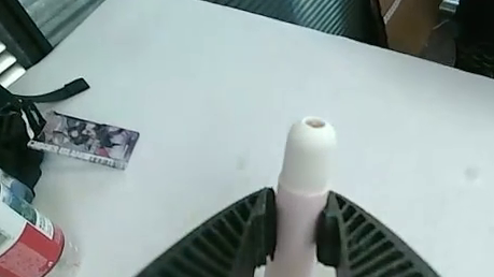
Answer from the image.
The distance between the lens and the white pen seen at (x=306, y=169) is 13 cm.
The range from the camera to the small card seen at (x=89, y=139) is 50 cm.
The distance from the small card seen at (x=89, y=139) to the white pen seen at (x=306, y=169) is 43 cm.
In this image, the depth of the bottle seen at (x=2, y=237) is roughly 36 cm.
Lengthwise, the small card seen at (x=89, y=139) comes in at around 9 cm.
